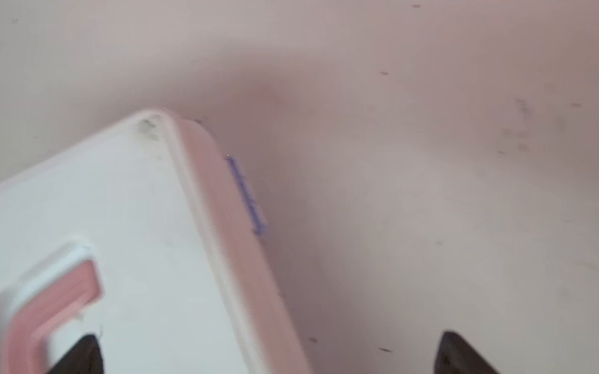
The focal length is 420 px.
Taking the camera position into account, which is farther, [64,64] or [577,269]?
[64,64]

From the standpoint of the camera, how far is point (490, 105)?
0.341m

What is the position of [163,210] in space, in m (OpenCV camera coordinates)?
(-0.066, 0.010, 0.200)

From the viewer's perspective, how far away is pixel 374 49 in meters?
0.355

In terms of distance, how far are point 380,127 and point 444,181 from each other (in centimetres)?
6.1

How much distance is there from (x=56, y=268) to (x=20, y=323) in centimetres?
2.7

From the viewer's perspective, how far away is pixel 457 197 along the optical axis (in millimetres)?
327

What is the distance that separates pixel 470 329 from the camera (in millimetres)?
309

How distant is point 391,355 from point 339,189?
0.110 metres

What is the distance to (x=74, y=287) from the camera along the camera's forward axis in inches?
7.82

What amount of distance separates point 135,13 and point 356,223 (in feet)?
0.889

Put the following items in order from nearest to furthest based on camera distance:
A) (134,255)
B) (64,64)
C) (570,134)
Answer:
1. (134,255)
2. (570,134)
3. (64,64)

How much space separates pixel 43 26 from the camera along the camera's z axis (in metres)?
0.370

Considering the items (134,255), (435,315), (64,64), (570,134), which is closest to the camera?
(134,255)

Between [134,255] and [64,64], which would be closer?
[134,255]

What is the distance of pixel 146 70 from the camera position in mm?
357

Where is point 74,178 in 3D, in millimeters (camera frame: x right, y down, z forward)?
(-114, -5, 205)

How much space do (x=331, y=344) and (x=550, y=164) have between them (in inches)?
8.02

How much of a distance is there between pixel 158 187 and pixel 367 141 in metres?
0.186

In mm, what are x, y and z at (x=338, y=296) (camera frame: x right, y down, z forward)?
(26, 69, 314)

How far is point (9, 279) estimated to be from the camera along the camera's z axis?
19.7cm

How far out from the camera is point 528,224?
322 millimetres
